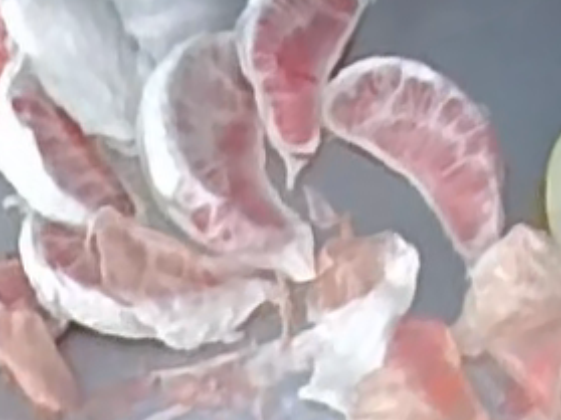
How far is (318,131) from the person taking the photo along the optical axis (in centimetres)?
56.7

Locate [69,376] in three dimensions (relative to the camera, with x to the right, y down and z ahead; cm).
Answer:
(-8.6, 6.8, 53.1)

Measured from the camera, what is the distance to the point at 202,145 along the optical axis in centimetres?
54.8

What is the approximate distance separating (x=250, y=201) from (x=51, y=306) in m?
0.093

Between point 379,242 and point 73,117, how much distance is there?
0.465ft

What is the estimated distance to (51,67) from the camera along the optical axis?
1.854 ft

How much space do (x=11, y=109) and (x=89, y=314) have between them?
3.65 inches

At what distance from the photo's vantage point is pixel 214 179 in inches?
21.32

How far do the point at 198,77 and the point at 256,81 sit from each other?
0.025m

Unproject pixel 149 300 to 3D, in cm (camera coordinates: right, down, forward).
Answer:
(-5.2, 3.6, 51.9)

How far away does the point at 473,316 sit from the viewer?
1.798ft

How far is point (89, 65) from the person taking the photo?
57.1cm

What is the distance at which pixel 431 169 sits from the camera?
0.561 meters

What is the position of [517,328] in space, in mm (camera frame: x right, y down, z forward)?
(99, 50, 535)

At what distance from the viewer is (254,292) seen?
0.532 m

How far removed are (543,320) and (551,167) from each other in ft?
0.225

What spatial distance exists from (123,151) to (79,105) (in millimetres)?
28

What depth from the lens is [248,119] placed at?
56.6 centimetres
